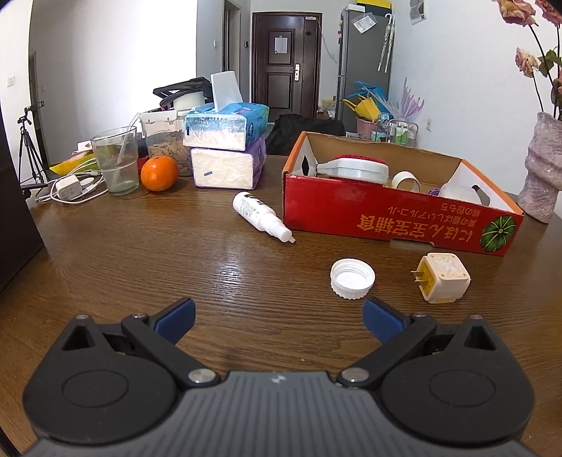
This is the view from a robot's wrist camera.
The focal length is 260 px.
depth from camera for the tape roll 38.2 cm
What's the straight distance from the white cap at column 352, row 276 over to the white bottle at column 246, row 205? 15.4 cm
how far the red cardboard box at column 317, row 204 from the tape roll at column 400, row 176 18.7 cm
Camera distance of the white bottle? 31.7 cm
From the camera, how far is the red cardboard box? 29.1 cm
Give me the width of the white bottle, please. 2.9 cm
